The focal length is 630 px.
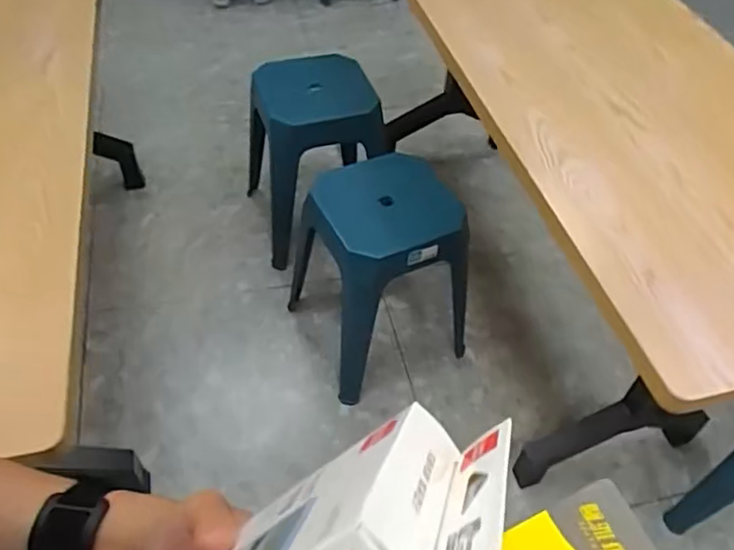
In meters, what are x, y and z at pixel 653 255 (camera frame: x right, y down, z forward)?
(0.440, -0.029, 0.955)

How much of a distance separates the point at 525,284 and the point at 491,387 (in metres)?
0.397

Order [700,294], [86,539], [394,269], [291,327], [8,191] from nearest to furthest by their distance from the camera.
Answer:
[86,539] → [700,294] → [8,191] → [394,269] → [291,327]

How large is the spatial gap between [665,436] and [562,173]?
844mm

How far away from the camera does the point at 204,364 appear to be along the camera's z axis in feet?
5.017

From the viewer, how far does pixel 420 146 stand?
2362 millimetres

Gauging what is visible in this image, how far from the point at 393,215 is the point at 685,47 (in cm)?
70.2

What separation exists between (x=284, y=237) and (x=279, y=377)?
47.3 centimetres

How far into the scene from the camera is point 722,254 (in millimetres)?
926

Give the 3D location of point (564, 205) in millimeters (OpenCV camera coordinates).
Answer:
(317, -112, 1003)

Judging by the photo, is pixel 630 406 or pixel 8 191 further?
pixel 630 406

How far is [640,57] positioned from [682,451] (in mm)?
954

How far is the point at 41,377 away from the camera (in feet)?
3.432

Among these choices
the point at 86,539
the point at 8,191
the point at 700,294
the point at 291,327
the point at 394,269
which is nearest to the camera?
the point at 86,539

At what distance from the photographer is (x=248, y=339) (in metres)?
1.552

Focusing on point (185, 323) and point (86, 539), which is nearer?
point (86, 539)

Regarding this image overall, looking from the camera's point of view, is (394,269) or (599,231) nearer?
(599,231)

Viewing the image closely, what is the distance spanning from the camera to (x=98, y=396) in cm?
154.1

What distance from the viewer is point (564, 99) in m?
1.448

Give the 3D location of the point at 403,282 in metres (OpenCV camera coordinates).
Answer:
(0.101, 0.021, 1.744)

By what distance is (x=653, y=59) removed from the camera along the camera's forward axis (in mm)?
1350

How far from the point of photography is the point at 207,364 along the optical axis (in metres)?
1.528

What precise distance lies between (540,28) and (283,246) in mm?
866
